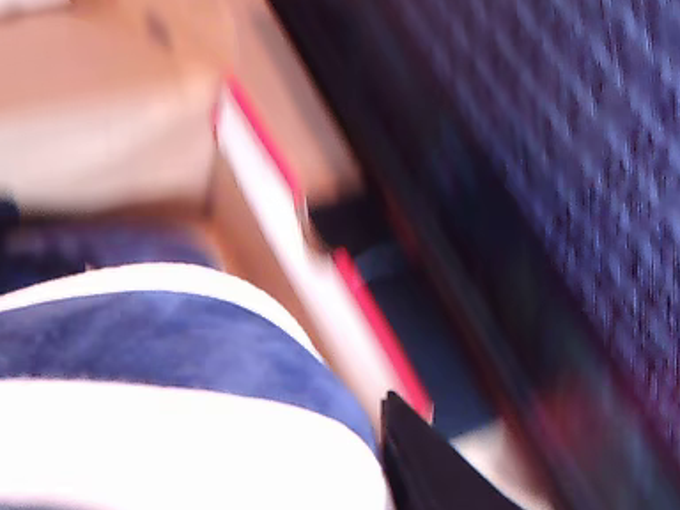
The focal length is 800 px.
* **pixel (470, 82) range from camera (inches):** 13.7
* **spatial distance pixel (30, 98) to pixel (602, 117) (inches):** 10.5
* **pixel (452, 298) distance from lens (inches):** 15.2
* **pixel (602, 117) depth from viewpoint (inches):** 11.6
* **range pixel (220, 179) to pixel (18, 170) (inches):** 4.3
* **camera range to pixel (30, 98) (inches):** 15.4
